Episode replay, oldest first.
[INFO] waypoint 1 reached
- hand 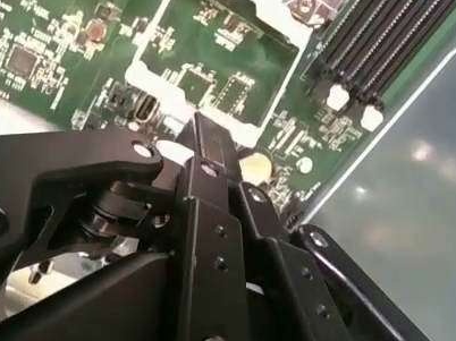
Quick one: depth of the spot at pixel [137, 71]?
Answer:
~6.7 inches
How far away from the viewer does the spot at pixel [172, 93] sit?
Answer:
~6.9 inches
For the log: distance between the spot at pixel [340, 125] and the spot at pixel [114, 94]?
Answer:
~4.4 inches
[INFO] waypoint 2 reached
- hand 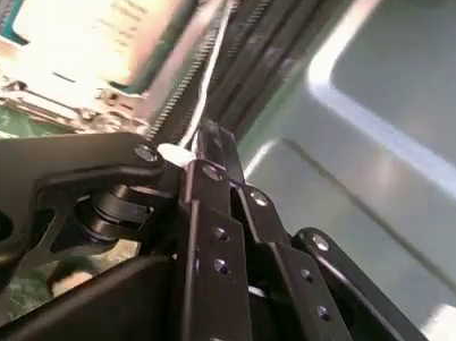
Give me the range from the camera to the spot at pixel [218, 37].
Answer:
~6.5 inches
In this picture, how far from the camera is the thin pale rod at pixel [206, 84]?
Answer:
~6.8 inches
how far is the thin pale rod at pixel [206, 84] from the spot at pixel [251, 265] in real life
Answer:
~3.6 inches
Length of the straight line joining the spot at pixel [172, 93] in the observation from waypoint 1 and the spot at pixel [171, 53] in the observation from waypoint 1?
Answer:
~1.3 inches
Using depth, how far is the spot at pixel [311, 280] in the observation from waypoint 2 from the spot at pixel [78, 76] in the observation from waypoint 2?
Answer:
~3.8 inches
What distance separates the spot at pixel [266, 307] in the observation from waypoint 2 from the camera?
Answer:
~3.5 inches
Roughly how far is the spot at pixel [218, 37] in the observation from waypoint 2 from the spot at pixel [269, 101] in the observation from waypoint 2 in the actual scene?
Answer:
~1.6 inches
